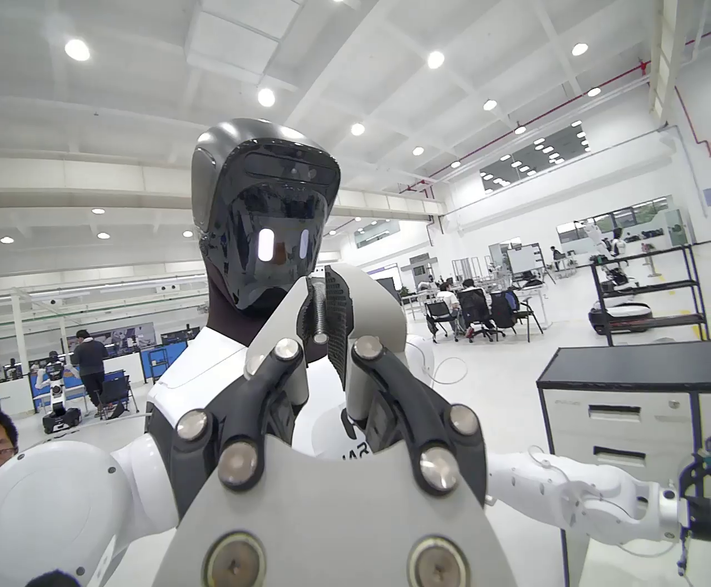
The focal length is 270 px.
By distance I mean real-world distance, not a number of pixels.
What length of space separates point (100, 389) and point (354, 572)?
18.284 feet

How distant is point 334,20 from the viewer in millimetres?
3065

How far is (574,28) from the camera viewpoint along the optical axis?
3.240m

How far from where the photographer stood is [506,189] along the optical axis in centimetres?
655.2

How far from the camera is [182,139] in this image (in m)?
4.045

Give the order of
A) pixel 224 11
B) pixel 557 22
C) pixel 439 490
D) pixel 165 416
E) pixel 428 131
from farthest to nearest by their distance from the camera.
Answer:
pixel 428 131 → pixel 557 22 → pixel 224 11 → pixel 165 416 → pixel 439 490

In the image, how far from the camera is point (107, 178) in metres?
3.829

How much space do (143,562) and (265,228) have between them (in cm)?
228.6

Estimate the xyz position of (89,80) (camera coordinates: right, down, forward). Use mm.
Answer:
(-2954, -2453, 2918)

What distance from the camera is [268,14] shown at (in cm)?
277.6

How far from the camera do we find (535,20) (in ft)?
10.486

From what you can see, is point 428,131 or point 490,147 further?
point 490,147

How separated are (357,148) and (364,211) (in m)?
1.596

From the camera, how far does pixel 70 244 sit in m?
4.929

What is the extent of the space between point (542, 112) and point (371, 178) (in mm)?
3996

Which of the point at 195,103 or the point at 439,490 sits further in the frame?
the point at 195,103

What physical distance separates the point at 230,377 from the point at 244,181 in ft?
0.656

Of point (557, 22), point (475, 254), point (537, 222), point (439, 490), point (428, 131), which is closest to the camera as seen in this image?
point (439, 490)

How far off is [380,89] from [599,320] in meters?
4.299

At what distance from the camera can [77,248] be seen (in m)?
5.213

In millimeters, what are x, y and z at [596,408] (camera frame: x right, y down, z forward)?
(701, 332, 655)

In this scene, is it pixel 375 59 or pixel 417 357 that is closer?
pixel 417 357

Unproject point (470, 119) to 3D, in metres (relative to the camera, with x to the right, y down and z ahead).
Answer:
(2.655, -3.339, 5.120)
